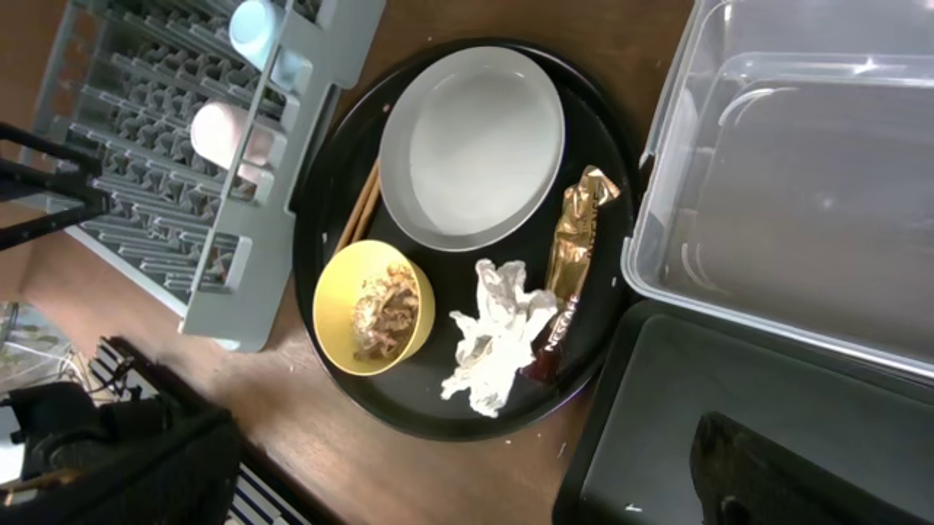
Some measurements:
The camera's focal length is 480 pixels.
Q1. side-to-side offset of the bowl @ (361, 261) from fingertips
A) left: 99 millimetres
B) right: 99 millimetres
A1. A

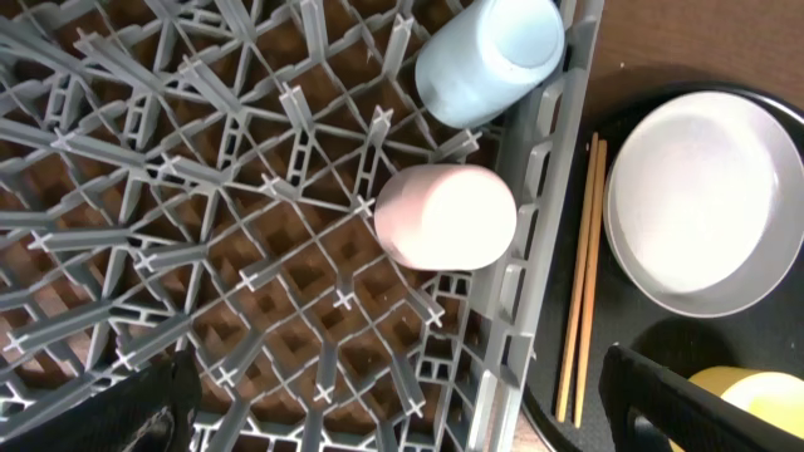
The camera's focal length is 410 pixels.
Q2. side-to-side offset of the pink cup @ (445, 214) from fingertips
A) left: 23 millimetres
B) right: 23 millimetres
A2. B

